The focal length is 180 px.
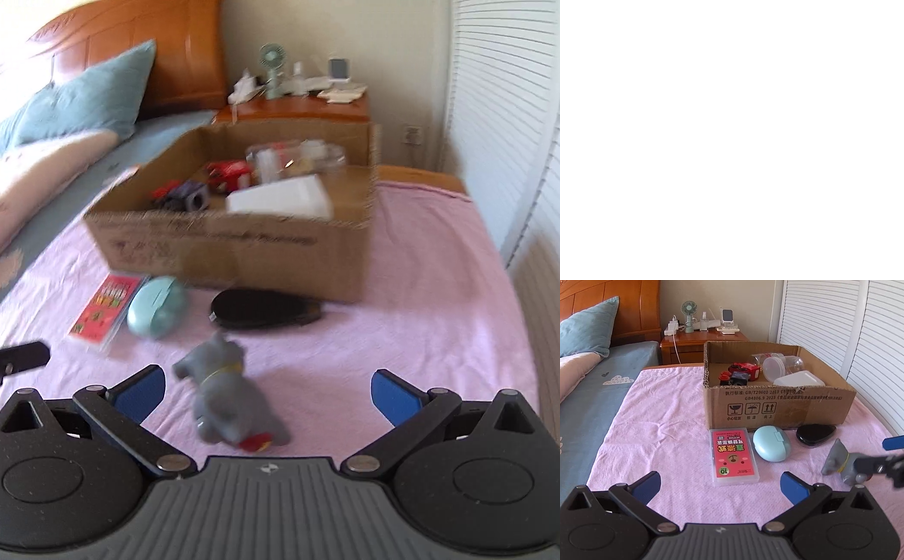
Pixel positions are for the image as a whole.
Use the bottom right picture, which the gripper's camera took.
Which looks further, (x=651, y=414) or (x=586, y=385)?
(x=586, y=385)

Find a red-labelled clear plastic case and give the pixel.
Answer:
[734, 456]

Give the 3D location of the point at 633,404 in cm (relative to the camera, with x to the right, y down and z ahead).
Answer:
(-18.7, -3.2, 31.8)

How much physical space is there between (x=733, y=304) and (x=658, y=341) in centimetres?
58.0

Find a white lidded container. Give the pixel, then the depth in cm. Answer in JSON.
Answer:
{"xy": [799, 381], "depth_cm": 30.7}

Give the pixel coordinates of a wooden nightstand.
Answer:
[703,340]

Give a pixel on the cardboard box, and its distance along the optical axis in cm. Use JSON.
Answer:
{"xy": [772, 409], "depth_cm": 25.8}

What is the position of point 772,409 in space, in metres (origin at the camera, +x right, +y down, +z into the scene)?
(0.057, -0.014, 0.258)

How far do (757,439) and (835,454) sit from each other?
107mm

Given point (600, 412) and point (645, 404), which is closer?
point (645, 404)

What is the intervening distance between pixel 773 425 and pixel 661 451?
0.17m

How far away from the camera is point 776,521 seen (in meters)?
0.06

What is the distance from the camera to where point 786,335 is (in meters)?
1.17

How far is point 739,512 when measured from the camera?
17.9 cm

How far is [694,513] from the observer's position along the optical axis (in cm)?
17.4

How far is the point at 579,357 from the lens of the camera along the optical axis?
1.818 ft

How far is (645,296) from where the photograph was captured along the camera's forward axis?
0.81 metres

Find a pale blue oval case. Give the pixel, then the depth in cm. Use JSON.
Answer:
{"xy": [771, 445], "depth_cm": 23.4}

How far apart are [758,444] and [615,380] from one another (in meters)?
0.60

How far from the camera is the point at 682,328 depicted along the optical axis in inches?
40.89

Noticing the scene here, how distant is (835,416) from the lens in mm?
286

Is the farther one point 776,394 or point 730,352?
point 730,352

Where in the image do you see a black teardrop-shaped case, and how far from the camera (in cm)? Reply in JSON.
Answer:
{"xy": [815, 434], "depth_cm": 27.0}
